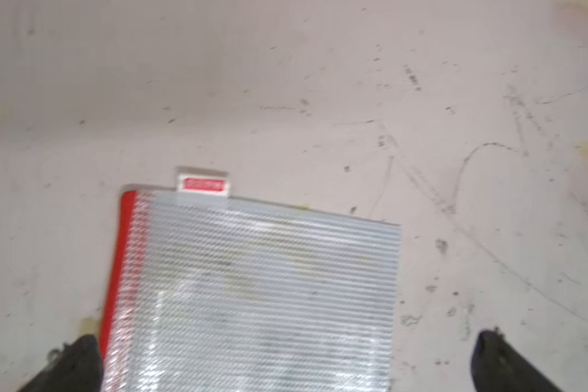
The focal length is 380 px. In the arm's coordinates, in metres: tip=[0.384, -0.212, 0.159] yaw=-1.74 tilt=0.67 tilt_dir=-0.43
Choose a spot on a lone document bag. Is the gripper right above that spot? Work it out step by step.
Lone document bag: pixel (251, 309)
Spot straight below the gripper: (242, 274)
Gap right in the image ≈ 0.005 m
Gap up in the image ≈ -0.019 m
Image right, in the arm's axes = (cos(yaw), sin(yaw)) = (cos(-1.74), sin(-1.74)) = (-0.168, -0.986)
Image up, in the arm's axes = (-sin(yaw), cos(yaw)) = (0.986, -0.168)
Move = gap right × image right + gap up × image up = 0.005 × (-0.168, -0.986) + (-0.019) × (0.986, -0.168) = (-0.020, -0.002) m
Goal = tip + move = (0.384, -0.212) + (-0.020, -0.002) = (0.364, -0.214) m
Length of the move = √((-0.020)² + (-0.002)²) = 0.02010 m
Lined up (within 0.02 m)? 0.02010 ≥ 0.02, so no
